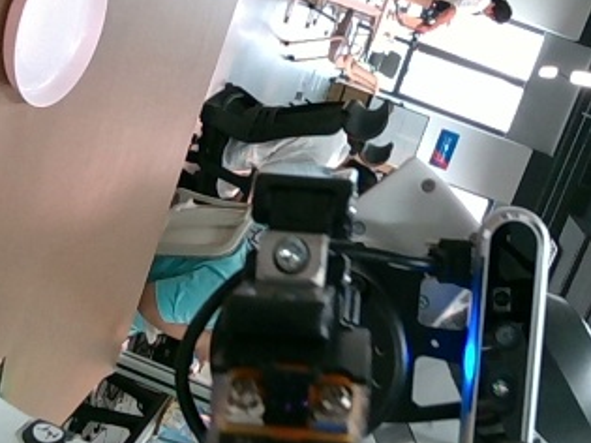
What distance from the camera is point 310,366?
0.601 ft

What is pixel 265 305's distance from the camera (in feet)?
0.613

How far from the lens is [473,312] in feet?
0.964

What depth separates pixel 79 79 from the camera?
893mm

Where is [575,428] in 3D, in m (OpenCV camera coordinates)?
(0.149, 0.110, 0.384)

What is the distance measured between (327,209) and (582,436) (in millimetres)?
263

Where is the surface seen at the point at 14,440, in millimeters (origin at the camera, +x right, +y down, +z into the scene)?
(-338, 263, 905)

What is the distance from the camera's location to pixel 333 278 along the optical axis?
200 millimetres

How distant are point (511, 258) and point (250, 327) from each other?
0.481 feet

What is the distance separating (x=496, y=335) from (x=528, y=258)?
0.110 feet

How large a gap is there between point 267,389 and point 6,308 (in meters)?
0.854

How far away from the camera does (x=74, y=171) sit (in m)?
0.983

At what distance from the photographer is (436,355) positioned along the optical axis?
1.036 ft

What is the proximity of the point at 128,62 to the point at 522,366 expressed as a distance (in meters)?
0.847

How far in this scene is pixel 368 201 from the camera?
1.117ft

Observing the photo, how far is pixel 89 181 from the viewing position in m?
1.045

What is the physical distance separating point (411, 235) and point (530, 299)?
0.220 ft

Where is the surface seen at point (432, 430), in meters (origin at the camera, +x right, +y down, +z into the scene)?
(0.069, 0.105, 0.369)
